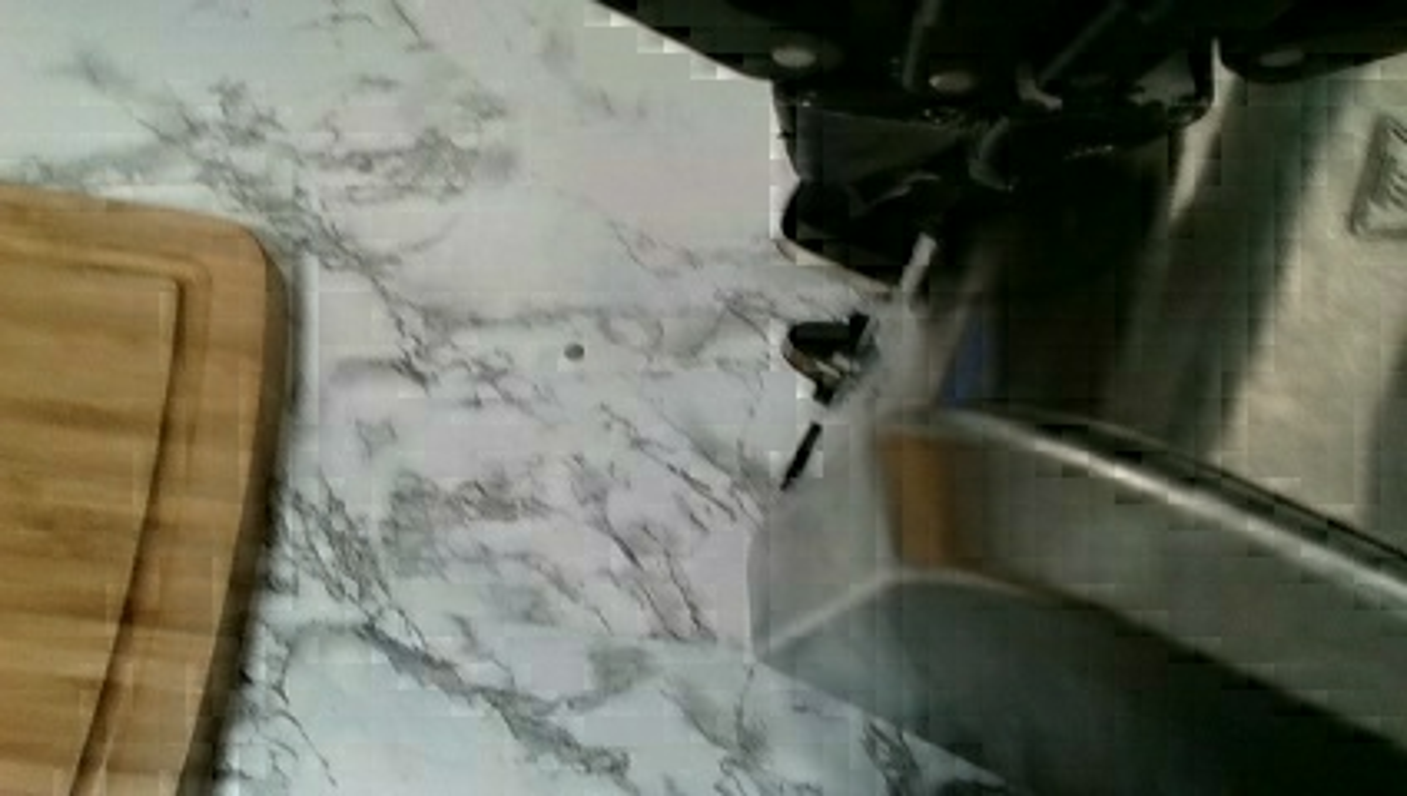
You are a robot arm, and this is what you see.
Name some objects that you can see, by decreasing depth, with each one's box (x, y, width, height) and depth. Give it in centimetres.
- wooden cutting board: [0, 186, 285, 610]; 29.4 cm
- gray metal sink: [750, 60, 657, 736]; 13.4 cm

